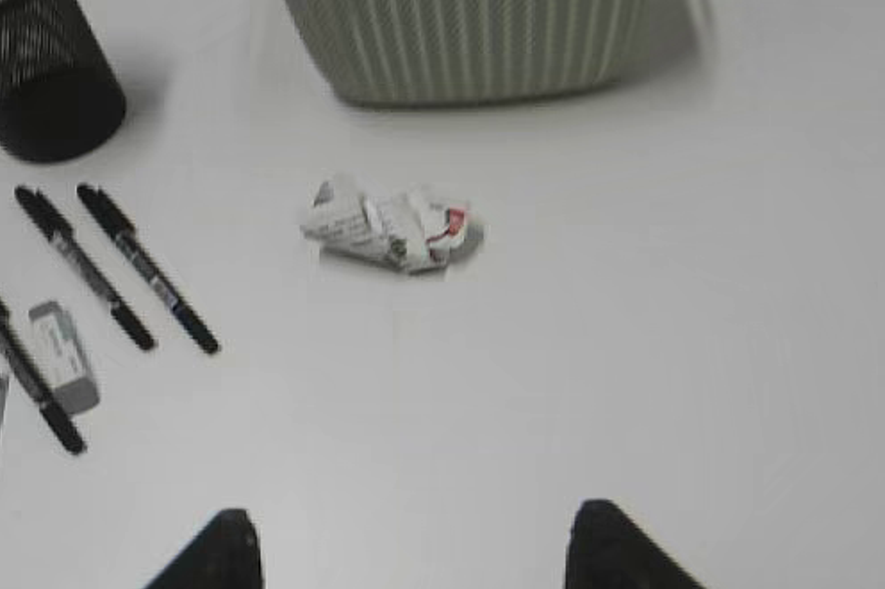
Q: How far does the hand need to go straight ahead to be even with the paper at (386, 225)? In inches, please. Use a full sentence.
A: Only counting the approach direction, the paper at (386, 225) is forward of the fingertip plane by 12.1 inches.
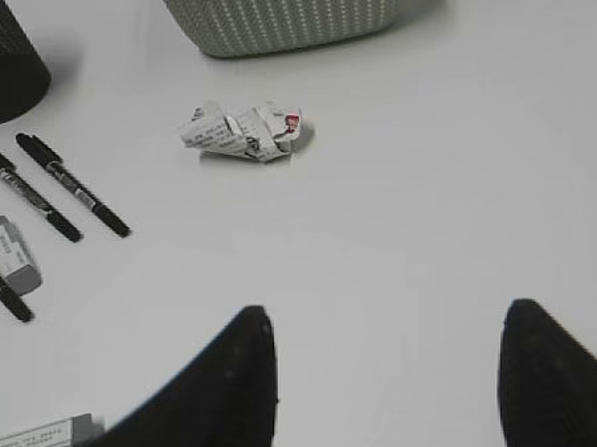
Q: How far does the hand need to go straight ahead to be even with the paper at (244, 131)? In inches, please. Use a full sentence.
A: Only counting the approach direction, the paper at (244, 131) is forward of the fingertip plane by 12.6 inches.
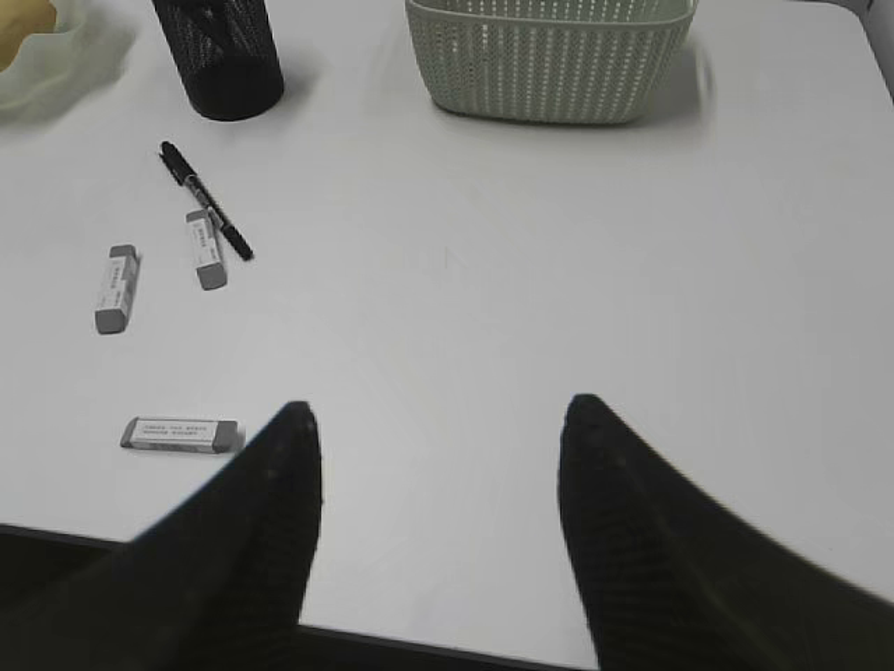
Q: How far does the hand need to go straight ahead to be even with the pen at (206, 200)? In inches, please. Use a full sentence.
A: Only counting the approach direction, the pen at (206, 200) is forward of the fingertip plane by 14.0 inches.
